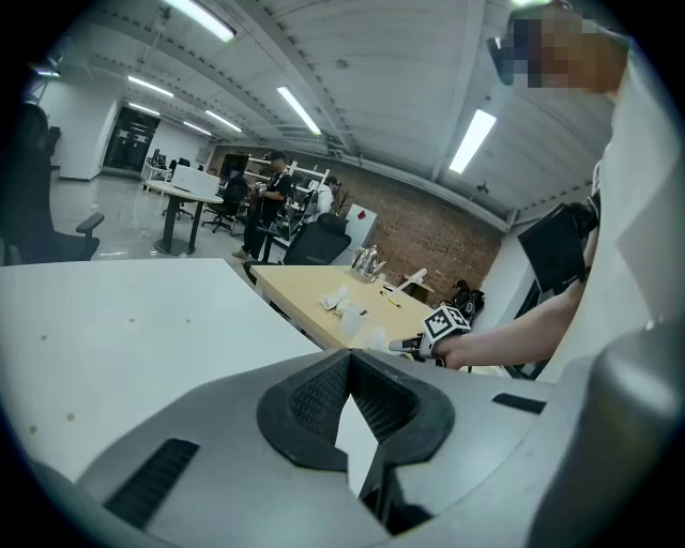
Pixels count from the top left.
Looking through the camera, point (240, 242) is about 271 centimeters away.
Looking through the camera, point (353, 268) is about 105 centimeters away.
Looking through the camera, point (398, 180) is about 335 centimeters away.
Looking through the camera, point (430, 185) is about 284 centimeters away.
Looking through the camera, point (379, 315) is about 63 centimeters away.
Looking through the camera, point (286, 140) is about 361 centimeters away.
